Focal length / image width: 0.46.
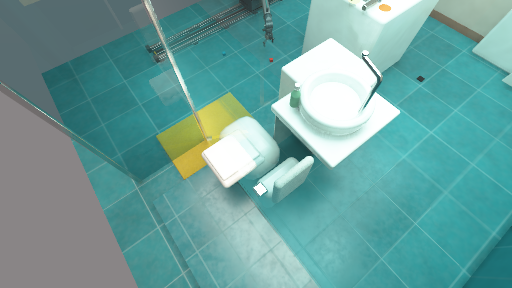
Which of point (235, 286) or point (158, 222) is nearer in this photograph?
point (235, 286)

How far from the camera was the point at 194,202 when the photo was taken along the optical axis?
75.12 inches

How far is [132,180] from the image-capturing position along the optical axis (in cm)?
203.8

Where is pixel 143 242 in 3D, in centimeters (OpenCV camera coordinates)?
(-86.1, 75.4, 180.7)

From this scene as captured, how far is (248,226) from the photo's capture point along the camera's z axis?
1.813 meters

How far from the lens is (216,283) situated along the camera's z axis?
164.5 centimetres

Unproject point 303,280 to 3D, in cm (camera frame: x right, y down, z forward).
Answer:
(33.0, 94.9, 164.1)

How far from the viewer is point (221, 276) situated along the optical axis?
1.664m

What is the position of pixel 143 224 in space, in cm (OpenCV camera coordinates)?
(-89.1, 63.7, 186.8)

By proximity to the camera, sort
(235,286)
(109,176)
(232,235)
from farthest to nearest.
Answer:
1. (109,176)
2. (232,235)
3. (235,286)

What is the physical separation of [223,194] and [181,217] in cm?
36.8

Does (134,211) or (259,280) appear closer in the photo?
(259,280)

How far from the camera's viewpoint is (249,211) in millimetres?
1865

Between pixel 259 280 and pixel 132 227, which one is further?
pixel 132 227

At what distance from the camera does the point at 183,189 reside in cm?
196.0

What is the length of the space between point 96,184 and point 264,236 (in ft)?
4.918

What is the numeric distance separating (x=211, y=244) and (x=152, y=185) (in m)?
0.724

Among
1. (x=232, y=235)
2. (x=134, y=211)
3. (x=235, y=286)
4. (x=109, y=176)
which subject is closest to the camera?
(x=235, y=286)

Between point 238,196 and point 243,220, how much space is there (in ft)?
0.636

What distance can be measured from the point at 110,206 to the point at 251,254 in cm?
121.9

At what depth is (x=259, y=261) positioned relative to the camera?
170.1cm

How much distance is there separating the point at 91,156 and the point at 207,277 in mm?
1506

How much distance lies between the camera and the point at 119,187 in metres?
2.012
